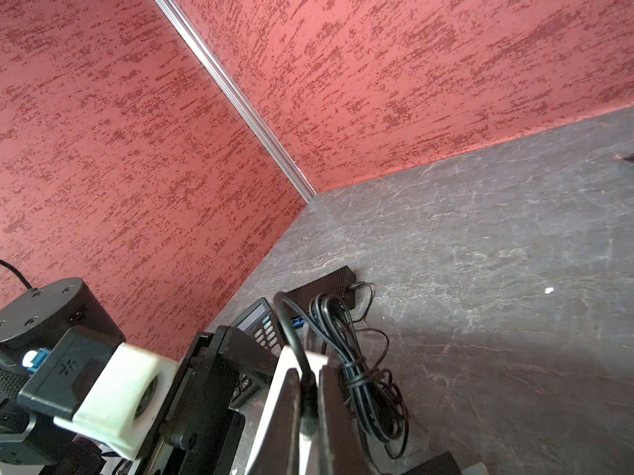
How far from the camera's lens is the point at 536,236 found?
1.012 ft

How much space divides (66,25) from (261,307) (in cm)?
76.4

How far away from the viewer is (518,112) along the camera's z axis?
0.446 meters

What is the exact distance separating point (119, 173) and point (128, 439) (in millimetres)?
717

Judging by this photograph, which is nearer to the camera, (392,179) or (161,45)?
(392,179)

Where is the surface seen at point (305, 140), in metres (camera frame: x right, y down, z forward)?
(-0.035, -0.272, 0.793)

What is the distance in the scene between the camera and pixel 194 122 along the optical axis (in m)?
0.748

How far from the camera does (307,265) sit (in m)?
0.595

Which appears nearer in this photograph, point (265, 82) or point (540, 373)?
point (540, 373)

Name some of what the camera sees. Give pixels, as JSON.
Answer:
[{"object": "bundled black cord", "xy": [365, 382]}]

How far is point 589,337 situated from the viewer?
0.221 meters

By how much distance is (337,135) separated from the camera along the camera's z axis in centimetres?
70.4

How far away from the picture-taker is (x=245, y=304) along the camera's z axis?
0.650 meters

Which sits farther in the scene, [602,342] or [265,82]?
[265,82]

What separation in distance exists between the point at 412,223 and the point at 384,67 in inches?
11.35

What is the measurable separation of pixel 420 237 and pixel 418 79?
0.280 m

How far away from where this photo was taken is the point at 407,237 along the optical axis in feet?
1.464

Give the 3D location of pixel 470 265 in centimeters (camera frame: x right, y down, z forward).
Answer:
(18.5, 3.1, 33.4)
